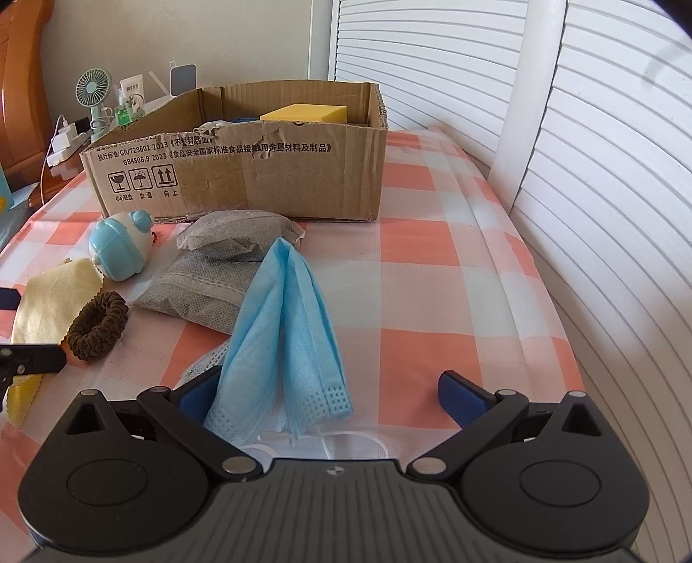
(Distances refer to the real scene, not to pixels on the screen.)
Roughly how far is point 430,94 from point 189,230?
0.46 m

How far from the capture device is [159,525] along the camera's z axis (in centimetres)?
3.9

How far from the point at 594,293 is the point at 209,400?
0.32m

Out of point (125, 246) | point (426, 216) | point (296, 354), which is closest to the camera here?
point (296, 354)

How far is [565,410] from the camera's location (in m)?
0.07

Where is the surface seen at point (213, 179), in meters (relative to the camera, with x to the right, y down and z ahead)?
(-0.089, -0.083, 0.209)

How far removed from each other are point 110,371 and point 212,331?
66mm

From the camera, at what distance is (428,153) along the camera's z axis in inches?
13.79

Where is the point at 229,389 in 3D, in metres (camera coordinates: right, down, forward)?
(-0.040, 0.035, 0.112)

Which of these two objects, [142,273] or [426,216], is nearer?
[142,273]

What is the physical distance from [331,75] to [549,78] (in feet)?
2.56

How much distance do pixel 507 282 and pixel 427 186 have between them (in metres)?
0.13

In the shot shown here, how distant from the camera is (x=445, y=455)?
0.07 meters

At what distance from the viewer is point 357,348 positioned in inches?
6.41

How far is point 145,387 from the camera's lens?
0.460ft

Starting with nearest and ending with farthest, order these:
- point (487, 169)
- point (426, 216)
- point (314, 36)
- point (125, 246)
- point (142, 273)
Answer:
point (125, 246), point (142, 273), point (426, 216), point (487, 169), point (314, 36)

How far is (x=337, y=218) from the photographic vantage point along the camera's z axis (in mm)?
232

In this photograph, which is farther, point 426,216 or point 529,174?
point 529,174

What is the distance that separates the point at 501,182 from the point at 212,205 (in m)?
0.30

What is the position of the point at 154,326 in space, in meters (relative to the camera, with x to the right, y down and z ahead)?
(-0.107, 0.018, 0.167)

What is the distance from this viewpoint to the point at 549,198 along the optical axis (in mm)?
264

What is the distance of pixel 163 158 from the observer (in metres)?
0.20

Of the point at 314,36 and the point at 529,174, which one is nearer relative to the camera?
the point at 529,174
